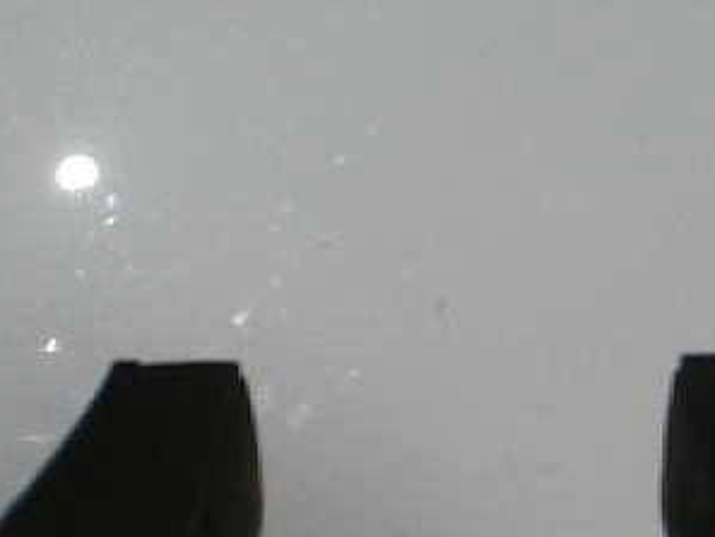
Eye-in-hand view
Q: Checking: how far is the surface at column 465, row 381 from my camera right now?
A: 38 centimeters
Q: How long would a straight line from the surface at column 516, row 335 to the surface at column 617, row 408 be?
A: 4 centimeters
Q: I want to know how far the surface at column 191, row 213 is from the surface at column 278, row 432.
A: 8 centimeters
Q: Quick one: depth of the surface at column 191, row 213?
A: 40 centimeters
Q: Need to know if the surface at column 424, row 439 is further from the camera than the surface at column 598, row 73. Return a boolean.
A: false
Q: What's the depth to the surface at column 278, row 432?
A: 37 centimeters
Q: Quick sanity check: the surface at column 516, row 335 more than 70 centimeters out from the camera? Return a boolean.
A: false
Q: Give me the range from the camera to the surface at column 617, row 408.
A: 38 centimeters
